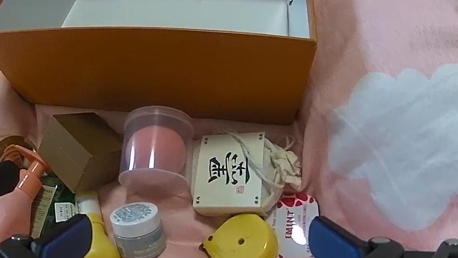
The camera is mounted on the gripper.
The arm must reach the pink sponge, starting from the white drawstring pouch; which direction across the image is that, right or left? Left.
If this image were projected onto a thin screen and watched from in front of the screen, would the pink sponge appear to the left or right of the white drawstring pouch? Left.
Hooking the empty orange box at (158,74) and towing it leftward across the picture would take it which way, toward the centre or away from the centre? Away from the centre.
